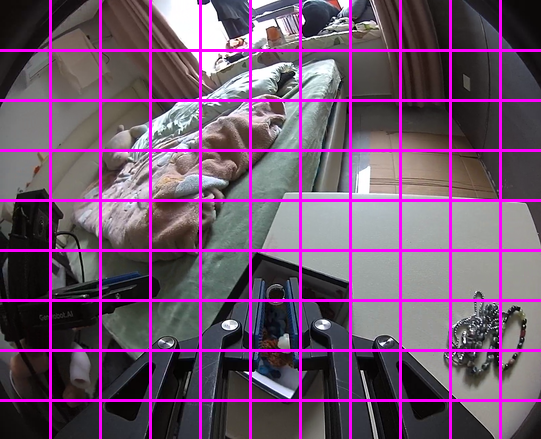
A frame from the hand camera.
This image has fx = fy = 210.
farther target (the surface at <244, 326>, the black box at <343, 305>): the black box at <343, 305>
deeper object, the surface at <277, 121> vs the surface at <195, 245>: the surface at <277, 121>
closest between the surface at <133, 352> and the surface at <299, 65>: the surface at <133, 352>
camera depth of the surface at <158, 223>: 0.328 m
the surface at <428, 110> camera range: 1.028 m
